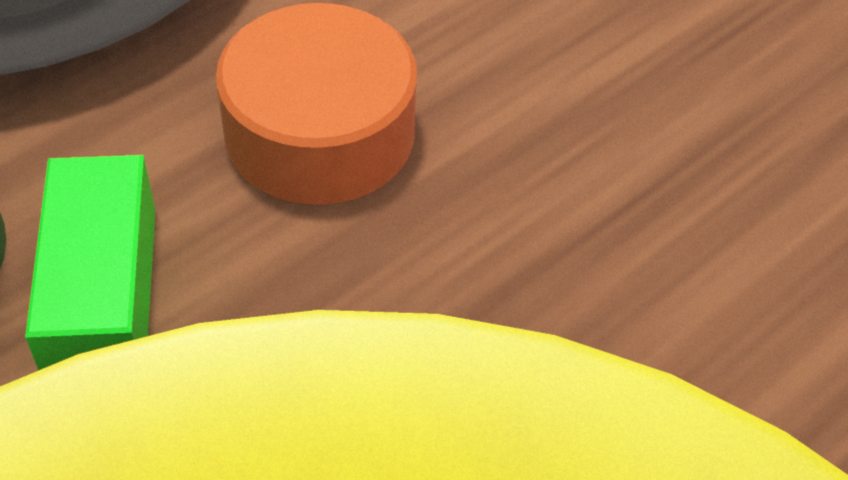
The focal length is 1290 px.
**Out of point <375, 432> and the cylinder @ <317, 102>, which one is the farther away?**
cylinder @ <317, 102>

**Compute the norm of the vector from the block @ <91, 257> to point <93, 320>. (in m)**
0.015

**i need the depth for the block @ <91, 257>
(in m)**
0.256

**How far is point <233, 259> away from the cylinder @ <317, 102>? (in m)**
0.039

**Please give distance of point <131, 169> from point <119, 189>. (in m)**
0.006

